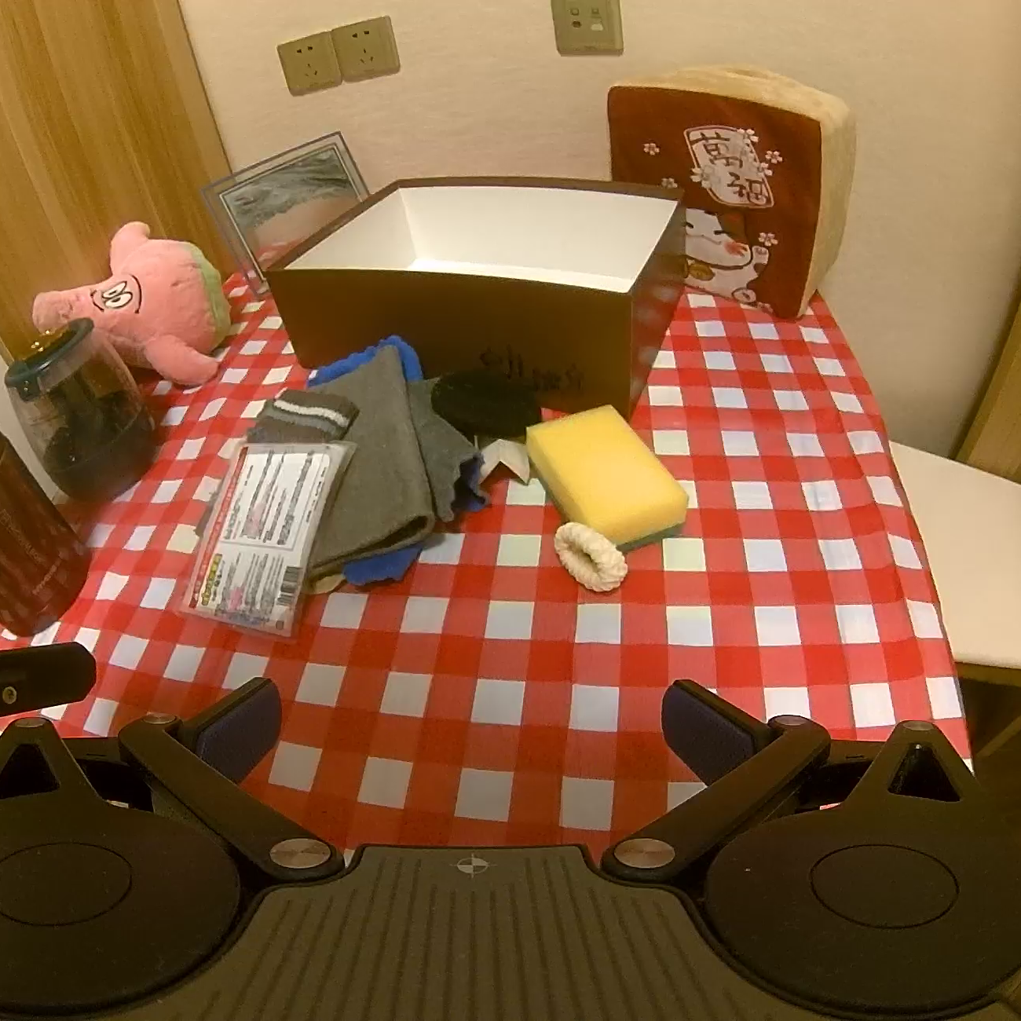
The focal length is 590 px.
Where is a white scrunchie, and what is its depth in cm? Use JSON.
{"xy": [589, 556], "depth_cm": 34.7}
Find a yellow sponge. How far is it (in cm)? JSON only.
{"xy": [603, 475], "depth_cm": 37.0}
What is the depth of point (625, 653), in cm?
32.5
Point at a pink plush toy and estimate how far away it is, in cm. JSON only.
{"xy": [159, 302], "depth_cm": 52.4}
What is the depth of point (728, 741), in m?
0.10
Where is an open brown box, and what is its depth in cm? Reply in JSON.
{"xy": [466, 330], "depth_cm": 43.9}
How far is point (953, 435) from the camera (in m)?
0.83
